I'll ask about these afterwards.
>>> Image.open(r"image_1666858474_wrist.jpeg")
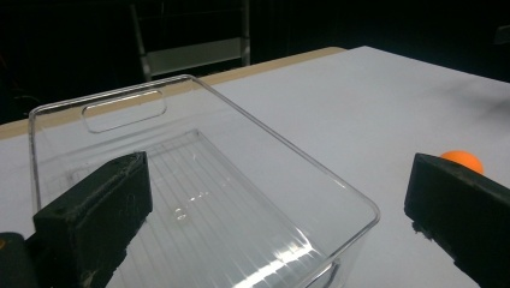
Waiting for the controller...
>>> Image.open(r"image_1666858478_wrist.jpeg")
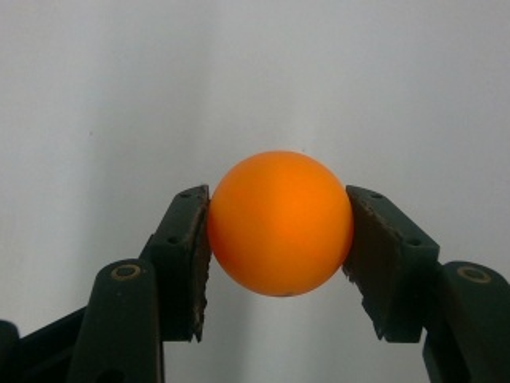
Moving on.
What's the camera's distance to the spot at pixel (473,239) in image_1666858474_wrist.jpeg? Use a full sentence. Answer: The spot at pixel (473,239) in image_1666858474_wrist.jpeg has a depth from the camera of 2.6 inches.
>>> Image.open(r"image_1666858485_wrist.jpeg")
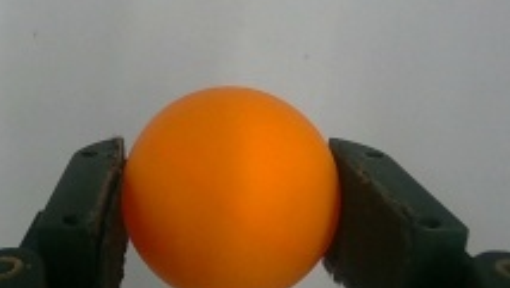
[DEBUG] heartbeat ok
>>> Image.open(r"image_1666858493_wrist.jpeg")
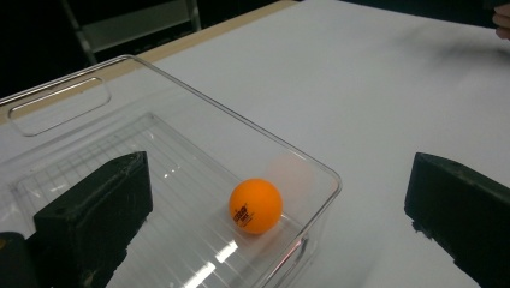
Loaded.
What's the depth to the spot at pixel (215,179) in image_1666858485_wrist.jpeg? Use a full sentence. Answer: The picture puts the spot at pixel (215,179) in image_1666858485_wrist.jpeg at a depth of 2.9 inches.
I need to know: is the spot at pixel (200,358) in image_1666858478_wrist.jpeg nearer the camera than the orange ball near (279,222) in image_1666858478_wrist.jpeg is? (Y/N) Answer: N.
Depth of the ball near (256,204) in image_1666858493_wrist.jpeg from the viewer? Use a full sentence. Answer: The distance from the camera to the ball near (256,204) in image_1666858493_wrist.jpeg is 7.2 inches.
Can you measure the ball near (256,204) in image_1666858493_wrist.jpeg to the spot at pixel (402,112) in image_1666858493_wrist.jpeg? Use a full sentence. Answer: A string stretched from the ball near (256,204) in image_1666858493_wrist.jpeg to the spot at pixel (402,112) in image_1666858493_wrist.jpeg would measure 9.5 inches.
